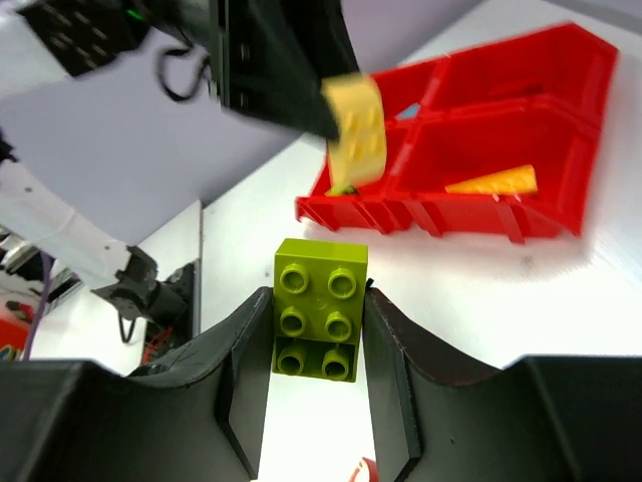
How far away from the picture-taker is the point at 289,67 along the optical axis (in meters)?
0.223

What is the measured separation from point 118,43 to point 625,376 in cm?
34.7

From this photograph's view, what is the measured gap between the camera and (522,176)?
424mm

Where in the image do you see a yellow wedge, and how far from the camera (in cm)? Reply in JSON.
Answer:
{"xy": [492, 181], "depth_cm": 44.3}

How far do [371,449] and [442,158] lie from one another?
0.338 meters

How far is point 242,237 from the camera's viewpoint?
0.700 metres

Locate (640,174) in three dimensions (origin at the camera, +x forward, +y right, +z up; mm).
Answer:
(370, 306, 62)

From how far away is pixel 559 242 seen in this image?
0.377 m

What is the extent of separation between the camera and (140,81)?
689 millimetres

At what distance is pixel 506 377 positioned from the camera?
0.040 meters

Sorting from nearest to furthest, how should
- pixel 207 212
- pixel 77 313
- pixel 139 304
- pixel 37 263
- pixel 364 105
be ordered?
pixel 364 105
pixel 139 304
pixel 207 212
pixel 77 313
pixel 37 263

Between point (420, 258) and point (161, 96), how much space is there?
555mm

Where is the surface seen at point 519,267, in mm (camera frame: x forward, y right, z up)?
(385, 198, -28)

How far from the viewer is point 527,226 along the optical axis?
37.3 centimetres

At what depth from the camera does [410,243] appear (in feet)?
1.570

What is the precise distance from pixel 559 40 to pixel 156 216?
0.788 meters

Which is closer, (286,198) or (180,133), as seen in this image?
(286,198)

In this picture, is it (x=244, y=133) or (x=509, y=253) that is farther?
(x=244, y=133)
